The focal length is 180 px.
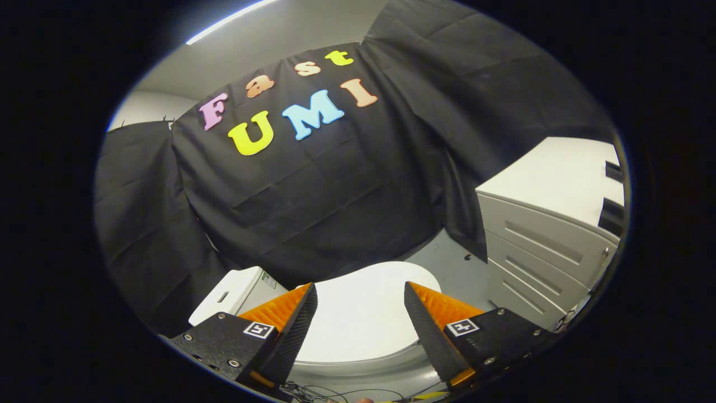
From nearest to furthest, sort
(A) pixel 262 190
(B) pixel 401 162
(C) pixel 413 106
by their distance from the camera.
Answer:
(C) pixel 413 106, (A) pixel 262 190, (B) pixel 401 162

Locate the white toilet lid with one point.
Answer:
(358, 313)

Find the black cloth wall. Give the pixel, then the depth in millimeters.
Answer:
(313, 201), 1123 millimeters

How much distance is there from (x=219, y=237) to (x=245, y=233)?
0.204 m

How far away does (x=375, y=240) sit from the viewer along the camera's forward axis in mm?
1222

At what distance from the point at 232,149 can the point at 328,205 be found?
835 mm

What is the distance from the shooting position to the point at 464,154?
2.711ft

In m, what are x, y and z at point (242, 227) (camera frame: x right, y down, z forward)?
(-0.804, 0.141, 1.024)

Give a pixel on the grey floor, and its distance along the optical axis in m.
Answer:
(447,254), 0.996 m

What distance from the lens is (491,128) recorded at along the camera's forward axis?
0.623 m

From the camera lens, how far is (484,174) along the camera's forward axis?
2.580ft

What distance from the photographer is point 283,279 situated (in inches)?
44.24

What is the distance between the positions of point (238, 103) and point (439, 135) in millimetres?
1473

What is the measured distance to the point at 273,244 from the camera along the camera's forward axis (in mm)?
1094

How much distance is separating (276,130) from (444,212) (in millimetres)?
1361

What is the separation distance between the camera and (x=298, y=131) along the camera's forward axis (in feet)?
3.449

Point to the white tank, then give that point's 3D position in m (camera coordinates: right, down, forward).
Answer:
[232,294], at (-0.392, 0.291, 0.384)

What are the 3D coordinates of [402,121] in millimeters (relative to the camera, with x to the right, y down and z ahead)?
(263, -681, 1091)

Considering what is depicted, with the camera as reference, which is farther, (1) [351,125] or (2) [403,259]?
(2) [403,259]

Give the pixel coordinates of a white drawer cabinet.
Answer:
(545, 235)

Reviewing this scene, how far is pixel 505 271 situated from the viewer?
0.372 meters

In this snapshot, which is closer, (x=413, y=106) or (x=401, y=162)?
(x=413, y=106)
